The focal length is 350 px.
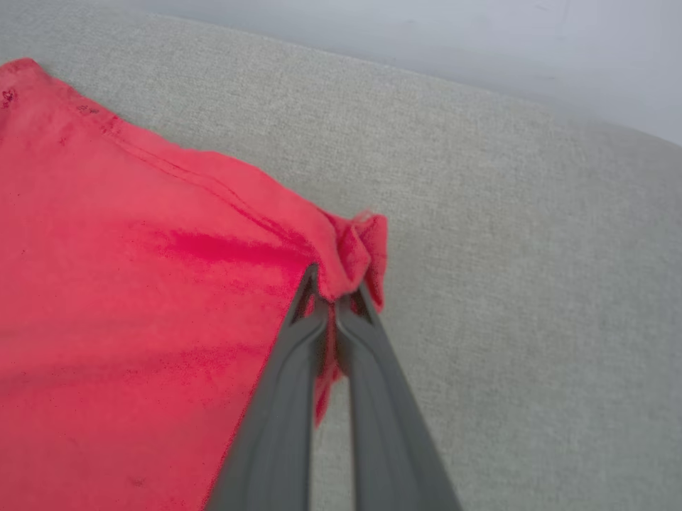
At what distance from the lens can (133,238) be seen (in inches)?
8.08

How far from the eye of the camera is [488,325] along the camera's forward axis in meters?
0.217

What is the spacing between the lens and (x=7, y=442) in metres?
0.172

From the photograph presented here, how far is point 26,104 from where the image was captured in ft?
0.739

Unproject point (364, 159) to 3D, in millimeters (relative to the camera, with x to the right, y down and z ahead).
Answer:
(16, -67, 240)

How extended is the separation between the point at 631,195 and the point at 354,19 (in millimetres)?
336

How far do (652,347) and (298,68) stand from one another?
1.027ft

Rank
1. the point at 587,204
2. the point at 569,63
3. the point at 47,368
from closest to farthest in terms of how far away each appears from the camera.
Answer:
the point at 47,368
the point at 587,204
the point at 569,63

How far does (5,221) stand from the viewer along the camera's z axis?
20.4 cm

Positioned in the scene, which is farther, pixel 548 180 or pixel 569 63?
pixel 569 63

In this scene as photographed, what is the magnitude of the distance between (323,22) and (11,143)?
346mm

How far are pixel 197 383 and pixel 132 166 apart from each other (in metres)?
0.143

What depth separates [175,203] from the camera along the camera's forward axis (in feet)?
0.675

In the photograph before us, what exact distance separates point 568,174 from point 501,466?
20.3 cm

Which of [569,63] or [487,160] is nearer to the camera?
[487,160]

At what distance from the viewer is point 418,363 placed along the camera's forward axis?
8.15 inches

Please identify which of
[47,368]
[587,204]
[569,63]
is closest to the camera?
[47,368]

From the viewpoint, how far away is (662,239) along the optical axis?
0.252 metres

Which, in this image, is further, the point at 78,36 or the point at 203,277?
the point at 78,36

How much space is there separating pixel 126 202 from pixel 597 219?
1.037 feet

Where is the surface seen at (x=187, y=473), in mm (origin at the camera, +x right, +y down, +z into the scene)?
(-81, 114, 177)

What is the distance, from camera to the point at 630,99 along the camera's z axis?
41.7 centimetres

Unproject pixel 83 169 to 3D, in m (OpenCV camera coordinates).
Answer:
(-0.168, -0.057, 0.216)
